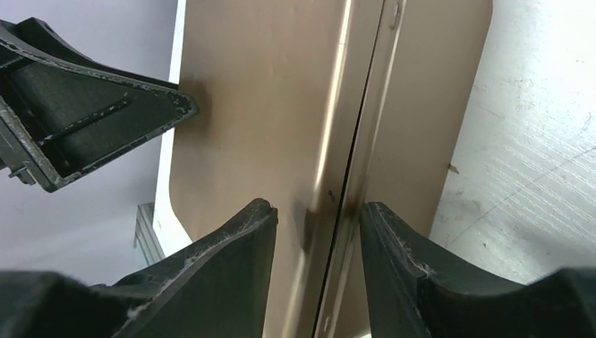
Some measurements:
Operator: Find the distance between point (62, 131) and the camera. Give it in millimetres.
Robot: 206mm
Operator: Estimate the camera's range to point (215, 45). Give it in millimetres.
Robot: 203mm
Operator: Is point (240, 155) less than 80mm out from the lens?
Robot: No
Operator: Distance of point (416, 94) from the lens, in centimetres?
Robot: 14.2cm
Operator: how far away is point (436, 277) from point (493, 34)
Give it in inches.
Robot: 4.7in
